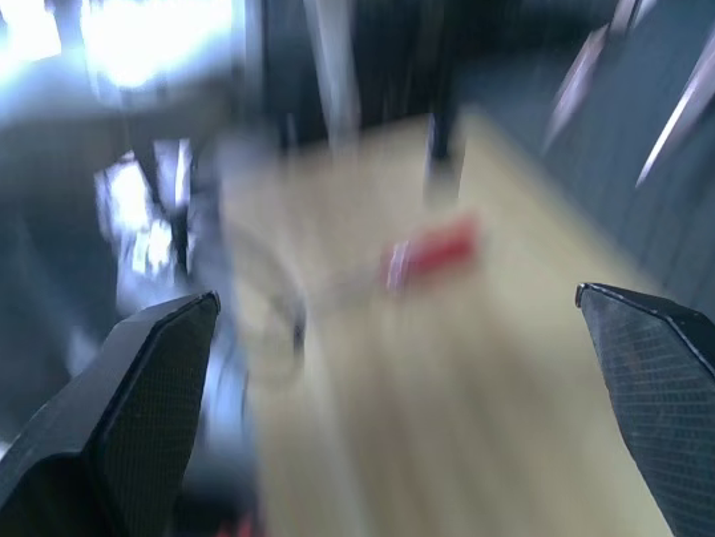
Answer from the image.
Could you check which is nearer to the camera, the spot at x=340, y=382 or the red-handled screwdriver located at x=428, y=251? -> the spot at x=340, y=382
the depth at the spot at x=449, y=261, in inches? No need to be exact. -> about 17 in
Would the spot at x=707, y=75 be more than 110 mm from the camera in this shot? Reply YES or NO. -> YES
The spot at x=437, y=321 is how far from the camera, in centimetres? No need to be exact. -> about 39 cm
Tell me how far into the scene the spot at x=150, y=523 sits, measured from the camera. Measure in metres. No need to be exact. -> about 0.07 m
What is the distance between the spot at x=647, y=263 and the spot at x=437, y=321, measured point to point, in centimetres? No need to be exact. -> about 15 cm
